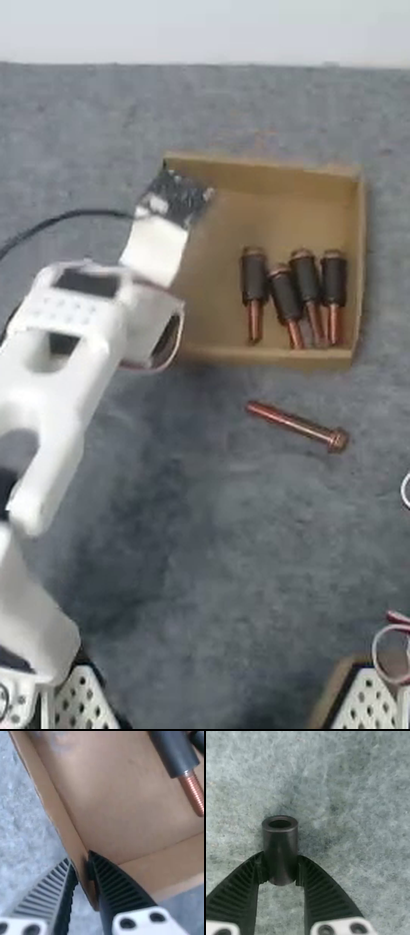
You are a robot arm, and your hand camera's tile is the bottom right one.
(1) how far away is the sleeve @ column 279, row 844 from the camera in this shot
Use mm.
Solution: 103 millimetres.
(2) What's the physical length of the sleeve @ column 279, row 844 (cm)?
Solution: 4.0 centimetres.
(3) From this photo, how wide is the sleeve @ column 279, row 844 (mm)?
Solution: 18 millimetres.
